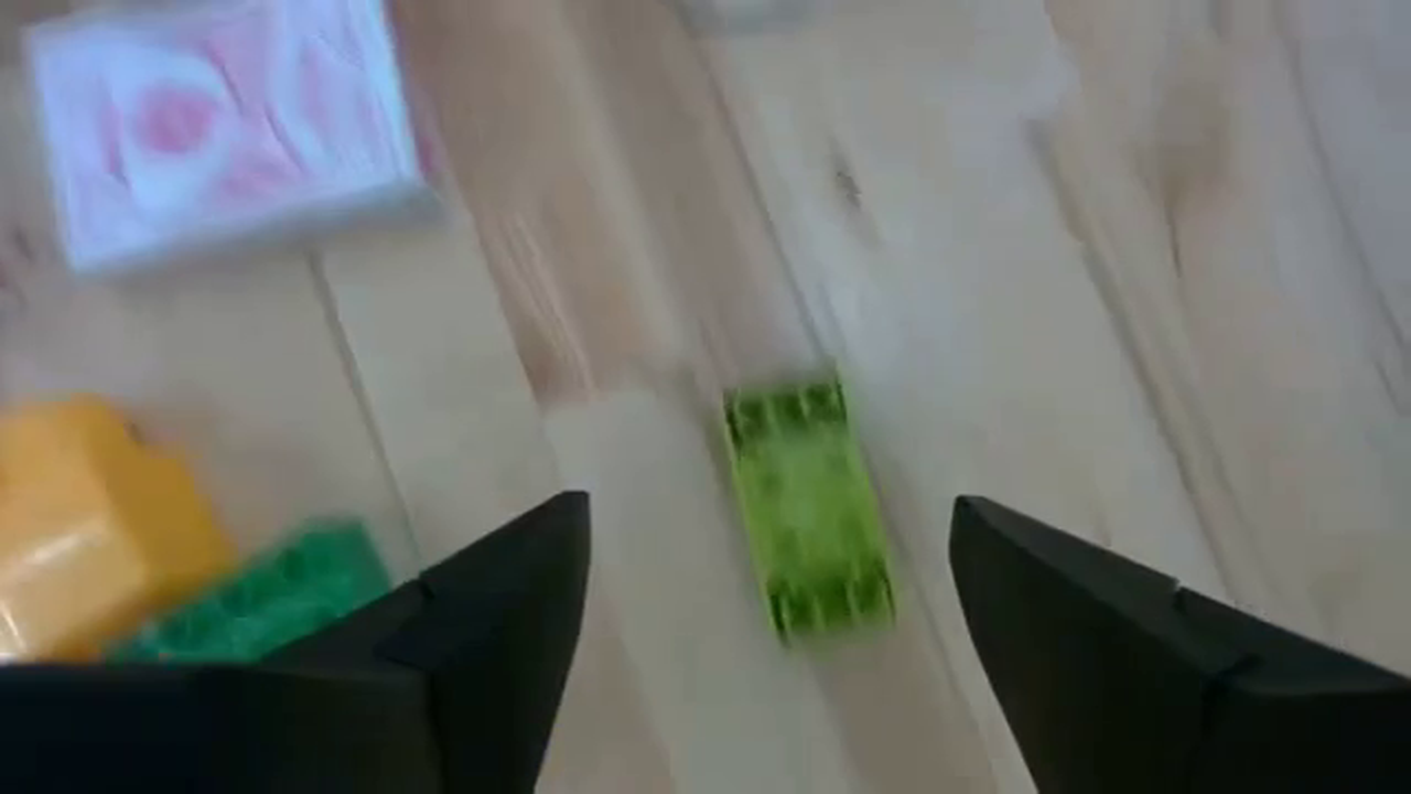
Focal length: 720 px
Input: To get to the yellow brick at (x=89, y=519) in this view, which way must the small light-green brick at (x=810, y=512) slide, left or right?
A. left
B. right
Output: A
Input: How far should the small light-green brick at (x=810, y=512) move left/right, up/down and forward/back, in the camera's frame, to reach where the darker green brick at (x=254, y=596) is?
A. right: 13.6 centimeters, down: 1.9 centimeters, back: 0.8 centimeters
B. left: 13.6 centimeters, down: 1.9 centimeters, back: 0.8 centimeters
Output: B
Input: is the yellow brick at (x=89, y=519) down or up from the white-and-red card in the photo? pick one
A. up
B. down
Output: B
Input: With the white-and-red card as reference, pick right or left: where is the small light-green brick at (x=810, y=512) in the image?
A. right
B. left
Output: A
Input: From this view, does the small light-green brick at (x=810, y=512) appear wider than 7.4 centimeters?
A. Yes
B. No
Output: B
